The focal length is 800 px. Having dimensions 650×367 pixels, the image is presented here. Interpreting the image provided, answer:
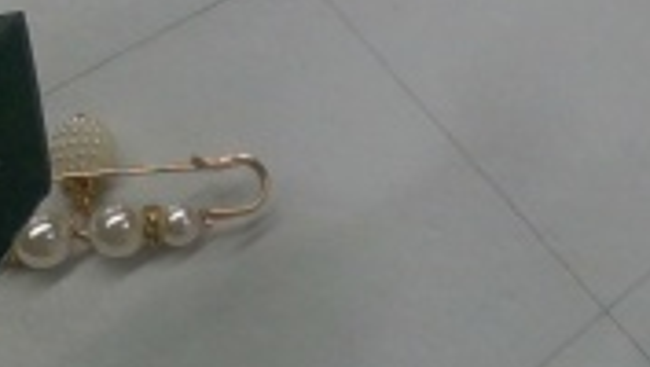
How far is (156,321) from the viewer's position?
0.444 feet

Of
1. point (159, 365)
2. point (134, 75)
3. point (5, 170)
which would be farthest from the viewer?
point (134, 75)

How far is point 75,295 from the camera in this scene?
0.136 metres

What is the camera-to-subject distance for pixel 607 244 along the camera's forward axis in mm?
146

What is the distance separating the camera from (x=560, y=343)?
0.453 feet

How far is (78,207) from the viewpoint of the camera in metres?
0.139

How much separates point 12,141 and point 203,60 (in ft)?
0.231

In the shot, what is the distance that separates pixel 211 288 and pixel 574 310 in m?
0.063

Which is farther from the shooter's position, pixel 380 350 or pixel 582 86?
pixel 582 86

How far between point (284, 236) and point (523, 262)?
0.140 ft

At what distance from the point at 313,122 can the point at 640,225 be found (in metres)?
0.063

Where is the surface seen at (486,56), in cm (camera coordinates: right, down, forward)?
(3.3, -2.6, 16.1)

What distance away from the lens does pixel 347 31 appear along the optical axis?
16.2 cm

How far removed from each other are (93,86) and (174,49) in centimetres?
1.7

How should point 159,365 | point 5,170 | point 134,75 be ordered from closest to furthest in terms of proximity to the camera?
point 5,170
point 159,365
point 134,75

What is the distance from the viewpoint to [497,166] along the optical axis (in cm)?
15.1

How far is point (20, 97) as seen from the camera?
0.091 meters

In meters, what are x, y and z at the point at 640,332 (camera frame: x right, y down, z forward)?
(0.054, 0.026, 0.140)

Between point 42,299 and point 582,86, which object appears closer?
point 42,299

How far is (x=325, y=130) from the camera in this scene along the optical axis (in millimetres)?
152

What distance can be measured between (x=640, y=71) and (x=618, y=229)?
0.118ft

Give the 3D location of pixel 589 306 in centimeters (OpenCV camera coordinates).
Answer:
(4.6, 2.1, 14.1)
